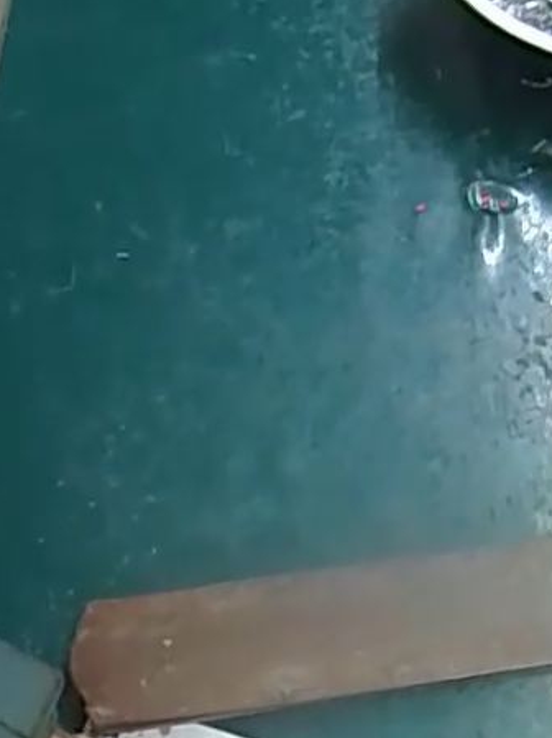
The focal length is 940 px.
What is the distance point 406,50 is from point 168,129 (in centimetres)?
9.4

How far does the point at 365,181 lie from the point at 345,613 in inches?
6.04

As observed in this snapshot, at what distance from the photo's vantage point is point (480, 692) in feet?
0.850

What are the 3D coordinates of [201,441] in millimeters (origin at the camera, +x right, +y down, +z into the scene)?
(-23, 23, 291)

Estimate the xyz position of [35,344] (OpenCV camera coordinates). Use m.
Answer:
(-0.078, -0.008, 0.314)

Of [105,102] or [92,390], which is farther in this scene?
[105,102]

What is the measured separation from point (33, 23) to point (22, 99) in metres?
0.043

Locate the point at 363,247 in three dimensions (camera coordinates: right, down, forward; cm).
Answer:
(3.0, -4.1, 31.9)

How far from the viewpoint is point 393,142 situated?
0.334 meters

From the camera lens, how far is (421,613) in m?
0.252

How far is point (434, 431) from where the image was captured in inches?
11.36

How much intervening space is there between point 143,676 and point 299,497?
0.069 m

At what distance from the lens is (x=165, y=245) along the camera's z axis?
320mm

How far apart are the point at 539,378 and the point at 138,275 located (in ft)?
0.448

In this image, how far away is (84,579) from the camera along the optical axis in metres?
0.277

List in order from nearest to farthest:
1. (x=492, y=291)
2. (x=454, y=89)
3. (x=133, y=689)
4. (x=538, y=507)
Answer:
(x=133, y=689) → (x=538, y=507) → (x=492, y=291) → (x=454, y=89)

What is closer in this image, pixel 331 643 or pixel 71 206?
pixel 331 643

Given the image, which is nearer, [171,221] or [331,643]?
[331,643]

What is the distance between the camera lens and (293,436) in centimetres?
29.1

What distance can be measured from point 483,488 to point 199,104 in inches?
6.73

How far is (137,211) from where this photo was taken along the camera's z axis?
0.326 m

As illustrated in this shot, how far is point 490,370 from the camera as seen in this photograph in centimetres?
29.6

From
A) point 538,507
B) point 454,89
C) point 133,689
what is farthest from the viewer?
point 454,89
